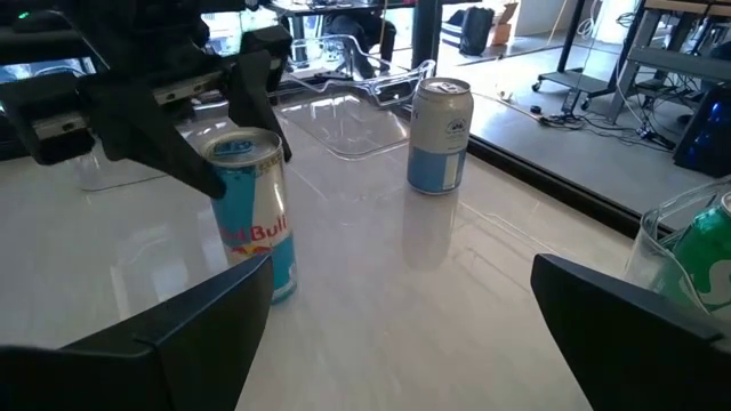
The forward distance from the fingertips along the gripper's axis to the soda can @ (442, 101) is 29.9 cm.
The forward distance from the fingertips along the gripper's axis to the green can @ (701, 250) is 9.4 cm.
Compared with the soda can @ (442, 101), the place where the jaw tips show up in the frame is lower.
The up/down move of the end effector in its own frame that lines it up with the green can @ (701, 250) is 4.3 cm down.
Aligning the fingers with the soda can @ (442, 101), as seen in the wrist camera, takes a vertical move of 2.3 cm up.
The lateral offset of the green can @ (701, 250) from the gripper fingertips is 18.0 cm to the right.
